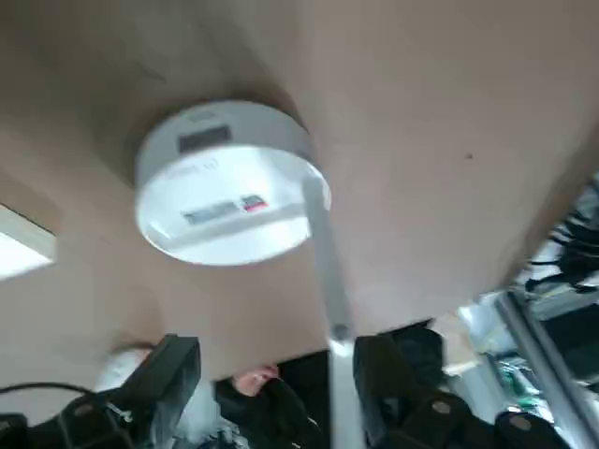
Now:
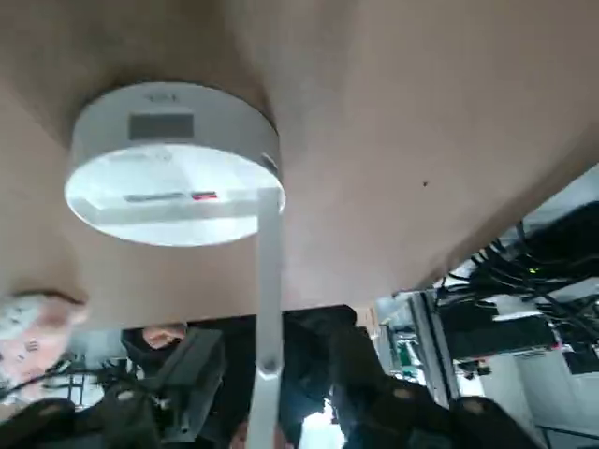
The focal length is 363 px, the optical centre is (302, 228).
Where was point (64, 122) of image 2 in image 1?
[128, 163]
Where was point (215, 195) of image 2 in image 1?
[263, 202]
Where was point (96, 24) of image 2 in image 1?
[140, 67]
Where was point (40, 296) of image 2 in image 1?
[136, 351]
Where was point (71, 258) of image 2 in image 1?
[154, 304]
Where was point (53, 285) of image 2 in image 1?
[144, 337]
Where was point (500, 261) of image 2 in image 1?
[588, 234]
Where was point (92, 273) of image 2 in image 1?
[174, 318]
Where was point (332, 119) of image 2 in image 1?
[355, 106]
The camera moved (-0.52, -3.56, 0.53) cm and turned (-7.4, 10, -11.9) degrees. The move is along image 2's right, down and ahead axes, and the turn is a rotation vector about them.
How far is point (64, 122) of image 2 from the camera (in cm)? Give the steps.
Match in image 1: (128, 163)
Lens distortion: small
Without the rotation = (128, 163) rotated by (7.4, -10, 11.9) degrees = (59, 56)
Shift in y = 56 - 122 = -66 px
Pixels from centre = 56 - 228 = -172 px
Depth = (focal length * move down - pixels from centre * move ahead) / shift = (363 * (-3.56) - (-172) * 0.53) / (-66) = (-1292.28 - (-91.16)) / (-66) = -1201.12 / (-66) = 18.2 cm
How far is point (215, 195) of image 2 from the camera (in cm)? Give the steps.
Match in image 1: (263, 202)
Lens distortion: small
Without the rotation = (263, 202) rotated by (7.4, -10, 11.9) degrees = (208, 138)
Shift in y = 138 - 195 = -57 px
Pixels from centre = 138 - 228 = -90 px
Depth = (focal length * move down - pixels from centre * move ahead) / shift = (363 * (-3.56) - (-90) * 0.53) / (-57) = (-1292.28 - (-47.7)) / (-57) = -1244.58 / (-57) = 21.8 cm
